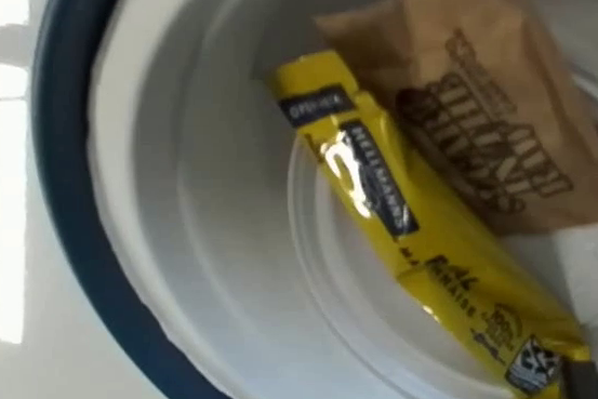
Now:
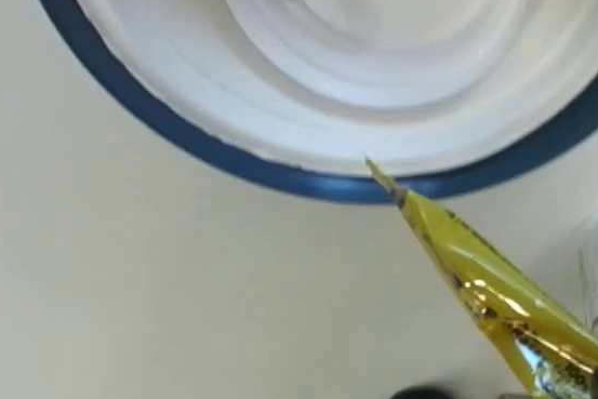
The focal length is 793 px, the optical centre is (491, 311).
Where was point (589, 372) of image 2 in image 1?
moved
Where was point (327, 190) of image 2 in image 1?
out of view
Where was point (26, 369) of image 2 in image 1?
out of view
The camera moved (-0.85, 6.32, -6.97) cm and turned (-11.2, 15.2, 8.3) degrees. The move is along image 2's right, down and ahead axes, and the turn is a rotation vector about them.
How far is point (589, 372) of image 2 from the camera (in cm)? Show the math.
Same point in image 1: it moved, so can't triangulate
Depth by eye ≈ 16.9 cm
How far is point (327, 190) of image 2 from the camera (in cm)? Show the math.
Same point in image 1: out of view, so can't triangulate
Depth by eye ≈ 27.5 cm
